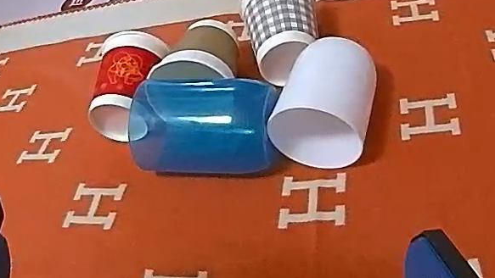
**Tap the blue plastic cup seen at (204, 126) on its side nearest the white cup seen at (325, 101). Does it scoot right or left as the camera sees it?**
left

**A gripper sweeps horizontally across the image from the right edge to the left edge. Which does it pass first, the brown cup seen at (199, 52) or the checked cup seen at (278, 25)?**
the checked cup

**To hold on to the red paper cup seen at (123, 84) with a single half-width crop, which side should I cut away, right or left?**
right

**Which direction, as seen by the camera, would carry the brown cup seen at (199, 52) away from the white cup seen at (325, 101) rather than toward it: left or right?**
left

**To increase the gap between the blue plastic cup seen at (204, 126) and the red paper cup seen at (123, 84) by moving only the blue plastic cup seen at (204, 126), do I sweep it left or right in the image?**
right

